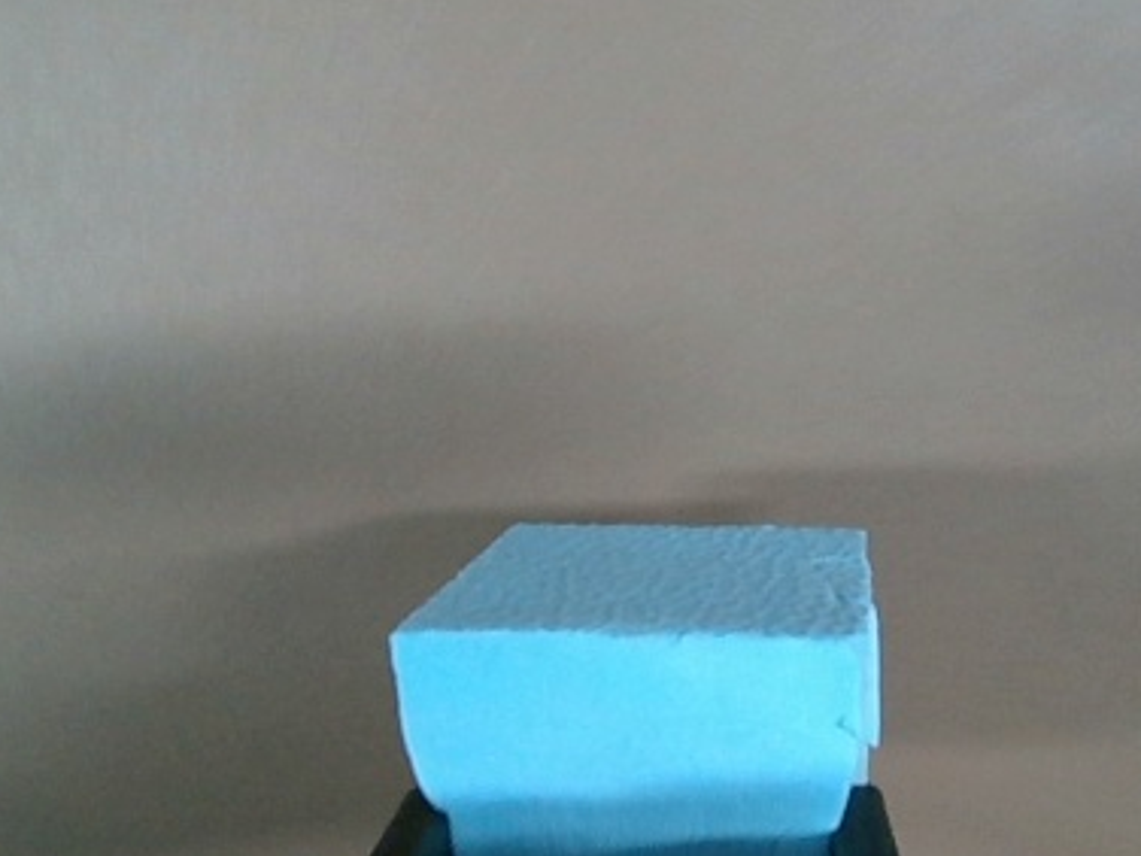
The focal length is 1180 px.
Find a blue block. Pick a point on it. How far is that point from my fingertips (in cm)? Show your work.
Where the fingertips would meet: at (643, 842), depth ≈ 16.4 cm
Blue block: at (641, 705), depth ≈ 13.4 cm
Forward = object depth − fingertip depth = 13.4 − 16.4 = -3.0 cm
Right of the fingertips ≈ 0.2 cm
Down from the fingertips ≈ -2.7 cm
Distance = √(forward² + right² + down²) = √((-3.0)² + 0.2² + (-2.7)²) = 4.0 cm
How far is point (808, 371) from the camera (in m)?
0.246
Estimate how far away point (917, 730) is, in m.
0.261
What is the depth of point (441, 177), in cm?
23.8
